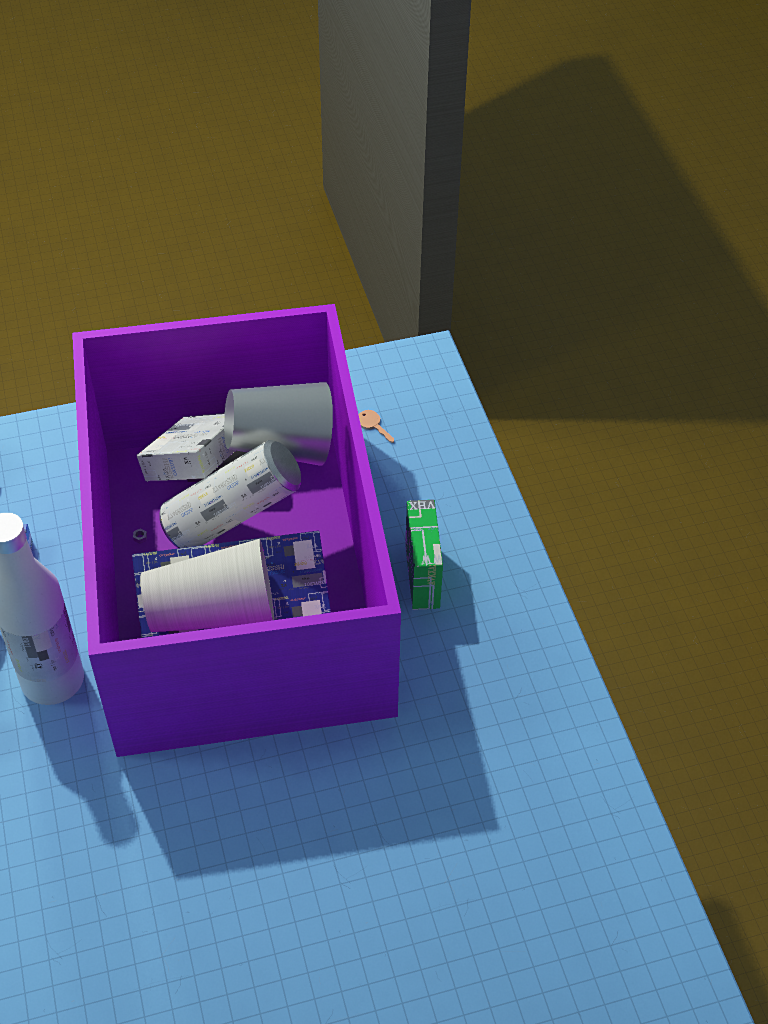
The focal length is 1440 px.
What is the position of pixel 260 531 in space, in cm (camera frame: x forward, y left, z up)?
(147.1, 12.6, -2.0)

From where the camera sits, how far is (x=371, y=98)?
2573 millimetres

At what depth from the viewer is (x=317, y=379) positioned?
1507 millimetres

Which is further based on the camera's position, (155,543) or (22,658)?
(155,543)

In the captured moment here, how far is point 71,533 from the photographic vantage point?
147.1 centimetres

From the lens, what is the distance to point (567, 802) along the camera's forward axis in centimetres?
128.7

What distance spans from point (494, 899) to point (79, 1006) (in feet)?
1.161

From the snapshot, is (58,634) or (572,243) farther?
(572,243)

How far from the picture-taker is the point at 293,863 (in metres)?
1.248

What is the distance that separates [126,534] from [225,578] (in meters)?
0.244

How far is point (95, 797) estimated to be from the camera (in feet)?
4.218

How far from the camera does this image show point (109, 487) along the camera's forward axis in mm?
1506

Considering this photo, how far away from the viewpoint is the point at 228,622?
1.275m

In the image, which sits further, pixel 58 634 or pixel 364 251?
pixel 364 251

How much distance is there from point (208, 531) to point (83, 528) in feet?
0.411

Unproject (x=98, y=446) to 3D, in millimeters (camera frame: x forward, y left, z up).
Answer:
(1433, 284, 65)

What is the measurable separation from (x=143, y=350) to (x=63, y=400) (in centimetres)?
142.3
